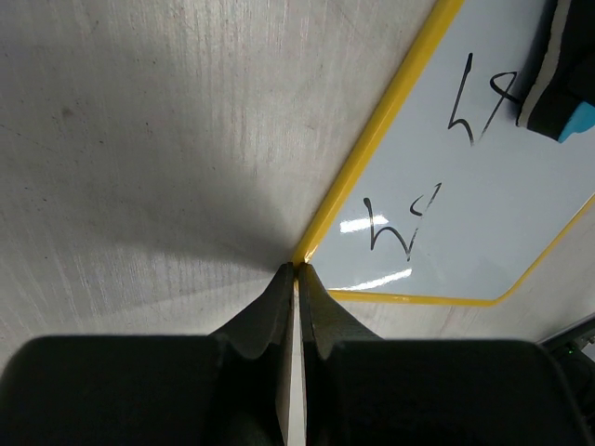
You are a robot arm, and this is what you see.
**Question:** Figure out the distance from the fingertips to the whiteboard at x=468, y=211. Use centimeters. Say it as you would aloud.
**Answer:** Nine centimetres

